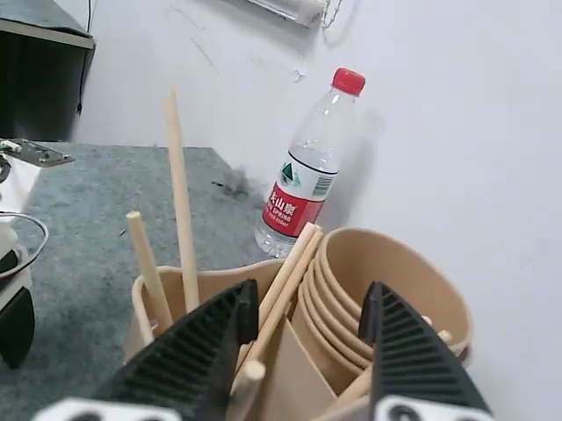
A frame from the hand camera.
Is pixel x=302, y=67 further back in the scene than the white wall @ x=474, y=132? yes
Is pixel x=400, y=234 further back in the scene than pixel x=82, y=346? yes
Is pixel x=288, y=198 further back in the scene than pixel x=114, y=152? no
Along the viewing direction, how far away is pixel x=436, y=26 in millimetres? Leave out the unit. 378
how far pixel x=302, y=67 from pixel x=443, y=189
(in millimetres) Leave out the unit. 225
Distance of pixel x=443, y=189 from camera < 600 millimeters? yes
